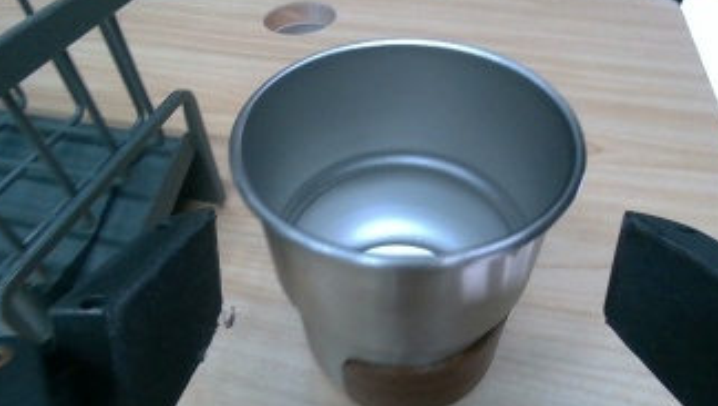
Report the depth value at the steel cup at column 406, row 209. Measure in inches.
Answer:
Roughly 6.4 inches.
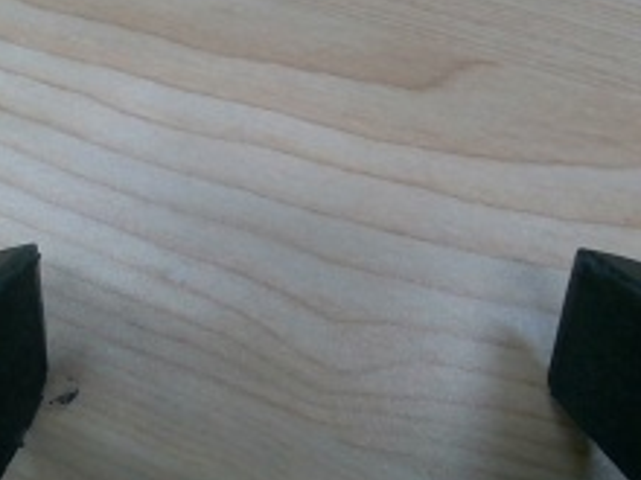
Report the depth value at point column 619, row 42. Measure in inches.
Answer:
Roughly 5.8 inches.
